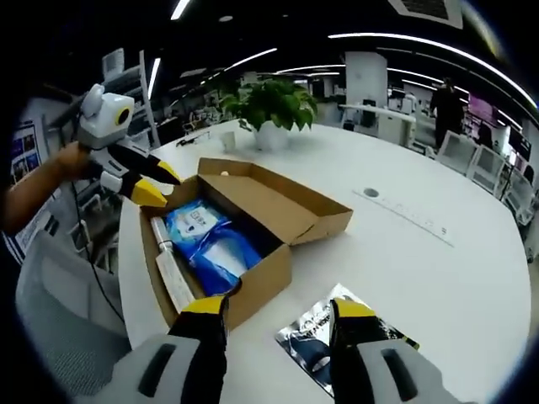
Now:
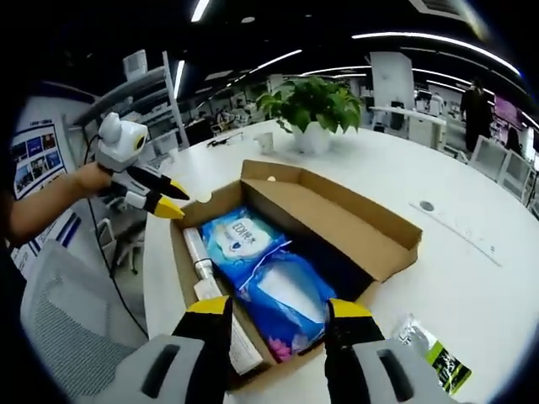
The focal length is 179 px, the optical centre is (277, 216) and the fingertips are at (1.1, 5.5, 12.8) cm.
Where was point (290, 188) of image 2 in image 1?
[240, 180]
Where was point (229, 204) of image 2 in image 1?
[188, 196]
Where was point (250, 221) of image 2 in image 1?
[204, 209]
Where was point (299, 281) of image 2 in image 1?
[233, 250]
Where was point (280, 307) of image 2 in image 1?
[215, 268]
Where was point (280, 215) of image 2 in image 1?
[225, 202]
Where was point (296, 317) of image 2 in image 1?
[226, 275]
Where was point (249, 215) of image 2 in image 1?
[204, 205]
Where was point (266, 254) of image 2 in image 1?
[210, 231]
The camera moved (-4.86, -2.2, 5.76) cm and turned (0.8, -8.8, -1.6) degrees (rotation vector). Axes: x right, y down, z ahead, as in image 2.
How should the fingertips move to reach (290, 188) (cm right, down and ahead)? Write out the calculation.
Match in image 1: (240, 180)
Lens distortion: too large to triangulate
Depth ≈ 36.1 cm
Right of the camera ≈ 2.8 cm
Down from the camera ≈ -5.8 cm
Offset = (right, down, depth) − fingertips = (2.8, -5.8, 36.1) − (1.1, 5.5, 12.8) = (1.7, -11.3, 23.3) cm
Would closing now pinch that exact spot? no
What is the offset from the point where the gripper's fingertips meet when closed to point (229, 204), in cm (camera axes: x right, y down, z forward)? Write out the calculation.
Match in image 1: (188, 196)
Lens distortion: small
Corrected for the turn = (188, 196) rotated by (-0.8, 8.8, 1.6) degrees = (221, 198)
Parallax in x = 221 − 229 = -8 px, too small to triangulate
Depth ≈ 33.6 cm
Right of the camera ≈ -9.3 cm
Down from the camera ≈ -2.4 cm
Offset = (right, down, depth) − fingertips = (-9.3, -2.4, 33.6) − (1.1, 5.5, 12.8) = (-10.4, -7.9, 20.8) cm
Would closing now pinch that exact spot? no
